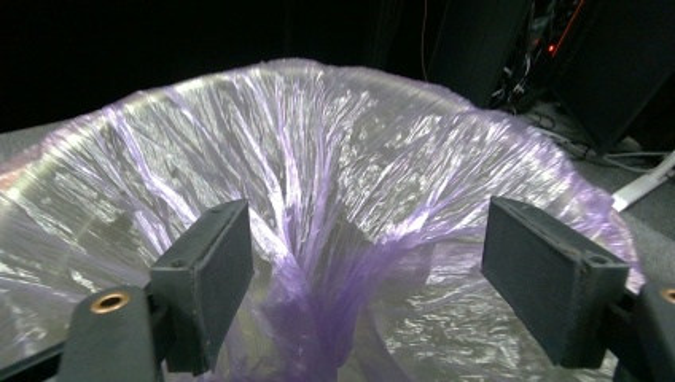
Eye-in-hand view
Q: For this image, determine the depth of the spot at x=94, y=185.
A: Approximately 0.133 m.
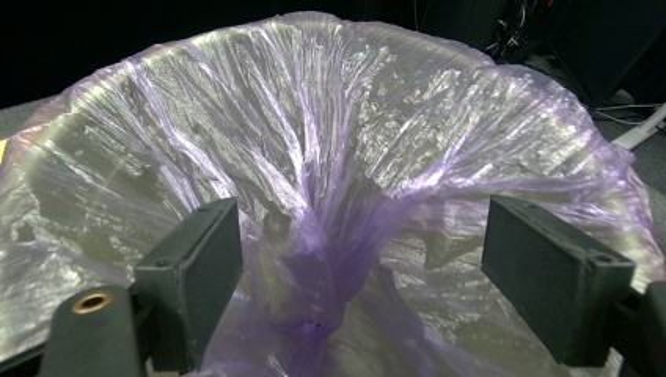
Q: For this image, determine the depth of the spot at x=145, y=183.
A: Approximately 0.133 m.
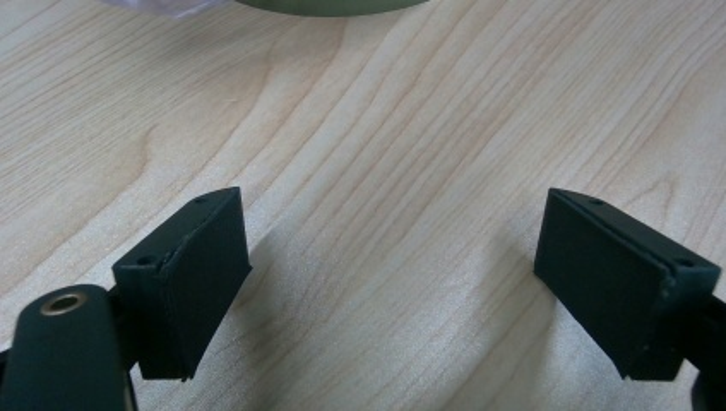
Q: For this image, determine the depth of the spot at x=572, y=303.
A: Approximately 0.080 m.
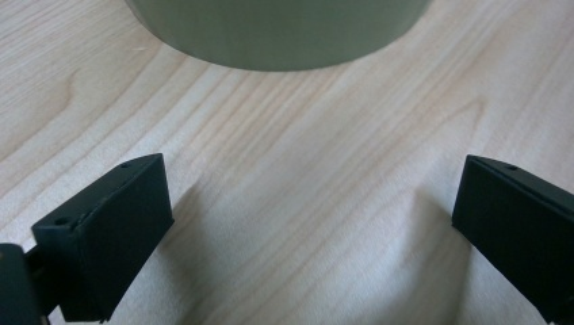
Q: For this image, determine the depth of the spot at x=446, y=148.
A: Approximately 0.107 m.
